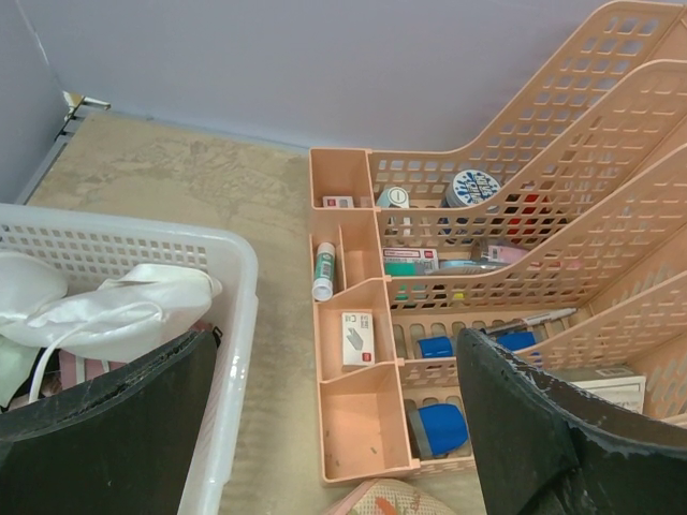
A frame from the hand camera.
distance camera the point at column 350, row 383
Tell me briefly. 16.5 inches, roughly.
What depth would a depth sensor at the camera report for the point at column 399, row 449? Tell me briefly. Approximately 14.5 inches.
How much further away from here is the point at column 341, row 142 than the point at column 366, row 356? Tell me briefly. Approximately 7.3 inches.
What's the range from the camera to the point at column 11, row 445? Tell me briefly. 2.4 inches or so.
How far does the camera sit from the point at column 310, row 245? Tell me briefly. The depth is 19.5 inches.
depth from camera for the point at column 476, row 43
Tell me briefly. I'd estimate 18.5 inches.
